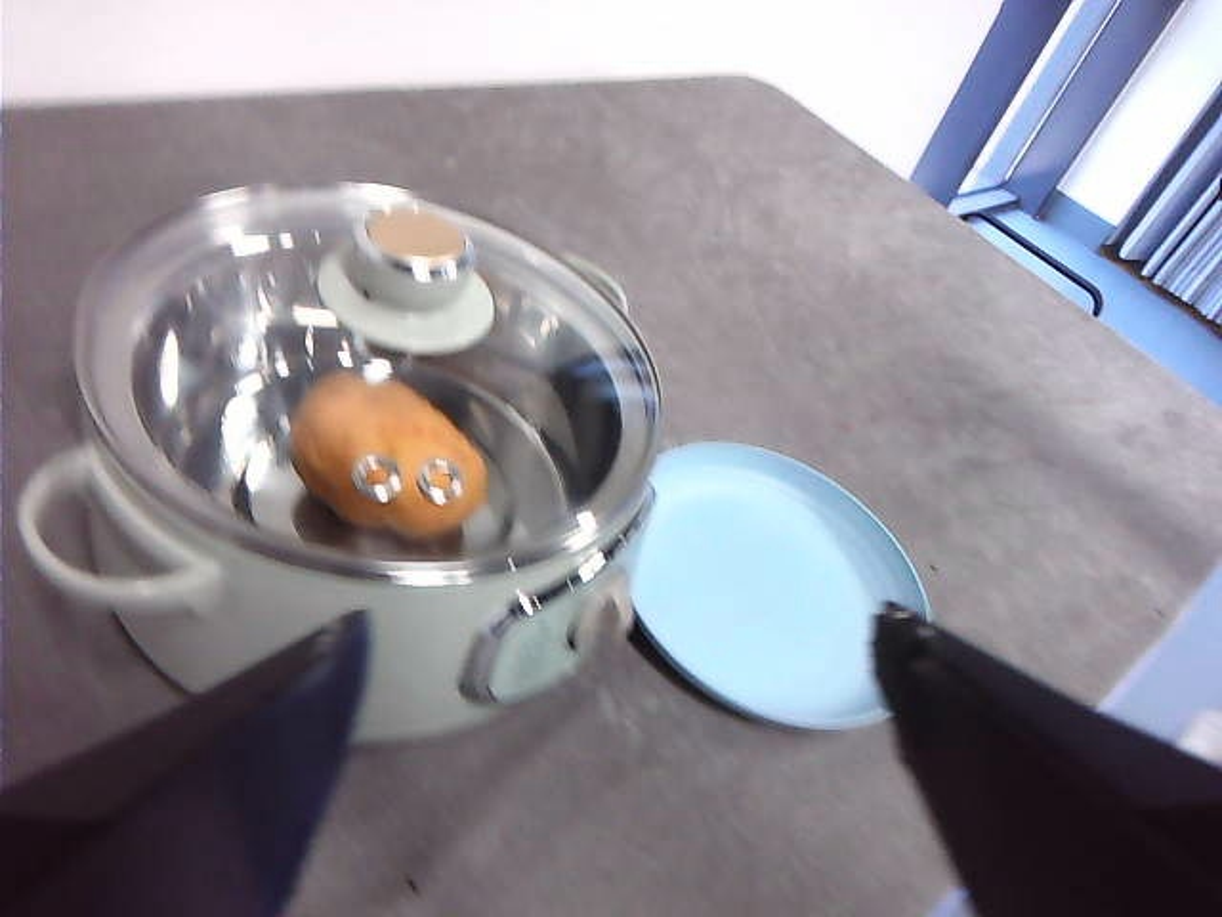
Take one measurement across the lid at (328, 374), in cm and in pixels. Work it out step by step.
Real size: about 23.8 cm
Edge pixels: (76, 342), (656, 417)
Size in pixels = sqrt((656 - 76)^2 + (417 - 342)^2) = 585 px
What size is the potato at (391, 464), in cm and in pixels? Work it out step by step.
Real size: about 9.3 cm
Edge pixels: (305, 395), (462, 521)
Size in pixels = sqrt((462 - 305)^2 + (521 - 395)^2) = 201 px
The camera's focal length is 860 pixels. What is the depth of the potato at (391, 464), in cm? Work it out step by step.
Distance from the camera = focal length * real size / size in pixels = 860 * 9.3 / 201 = 39.8 cm
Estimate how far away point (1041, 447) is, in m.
0.732
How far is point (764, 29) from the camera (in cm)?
112.1
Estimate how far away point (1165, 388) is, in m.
0.868
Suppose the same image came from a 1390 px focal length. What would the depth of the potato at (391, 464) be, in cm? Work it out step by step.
Distance from the camera = focal length * real size / size in pixels = 1390 * 9.3 / 201 = 64.3 cm
